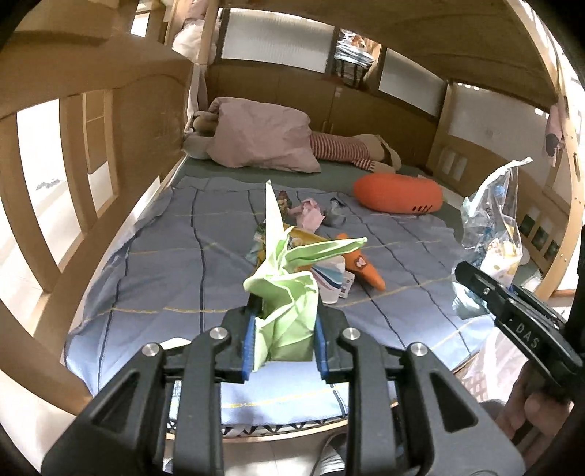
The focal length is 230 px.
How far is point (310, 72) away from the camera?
1.207 metres

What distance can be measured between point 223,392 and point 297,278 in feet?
0.781

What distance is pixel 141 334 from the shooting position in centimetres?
26.5

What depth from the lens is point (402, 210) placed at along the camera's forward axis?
735 millimetres

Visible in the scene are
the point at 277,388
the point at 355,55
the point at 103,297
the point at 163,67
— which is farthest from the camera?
the point at 355,55

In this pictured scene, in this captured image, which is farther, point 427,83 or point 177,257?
point 427,83

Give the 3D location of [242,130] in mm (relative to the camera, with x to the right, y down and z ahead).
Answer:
(-169, -433, 845)

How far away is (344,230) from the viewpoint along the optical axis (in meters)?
0.607

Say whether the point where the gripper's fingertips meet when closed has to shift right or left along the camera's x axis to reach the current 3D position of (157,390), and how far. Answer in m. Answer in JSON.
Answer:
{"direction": "left", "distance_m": 0.040}

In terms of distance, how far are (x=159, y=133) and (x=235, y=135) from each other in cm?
32.5

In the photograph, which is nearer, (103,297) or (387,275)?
(103,297)

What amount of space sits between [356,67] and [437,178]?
3.694 ft

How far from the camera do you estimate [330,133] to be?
143.1 centimetres

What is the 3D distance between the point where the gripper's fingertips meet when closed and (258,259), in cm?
26.8

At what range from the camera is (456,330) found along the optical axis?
1.160ft

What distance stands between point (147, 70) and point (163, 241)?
434 millimetres

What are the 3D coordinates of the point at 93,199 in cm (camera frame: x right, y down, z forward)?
(-33.3, -6.4, 28.5)

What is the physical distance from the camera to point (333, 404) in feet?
0.780

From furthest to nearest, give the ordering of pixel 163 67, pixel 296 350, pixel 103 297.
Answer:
pixel 163 67
pixel 103 297
pixel 296 350

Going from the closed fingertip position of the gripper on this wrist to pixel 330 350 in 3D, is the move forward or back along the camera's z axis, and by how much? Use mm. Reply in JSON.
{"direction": "back", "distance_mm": 59}

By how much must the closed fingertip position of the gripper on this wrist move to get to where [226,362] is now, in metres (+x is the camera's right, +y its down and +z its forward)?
(-0.019, 0.008, -0.065)

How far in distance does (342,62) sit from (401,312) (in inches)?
66.93

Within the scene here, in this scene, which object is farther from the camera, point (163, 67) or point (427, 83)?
point (427, 83)

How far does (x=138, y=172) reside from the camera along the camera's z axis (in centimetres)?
47.9

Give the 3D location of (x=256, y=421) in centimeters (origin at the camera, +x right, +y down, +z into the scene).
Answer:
(-3.3, 22.9, 20.7)

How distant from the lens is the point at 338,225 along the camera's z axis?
0.601 metres

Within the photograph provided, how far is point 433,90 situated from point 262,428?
2299 millimetres
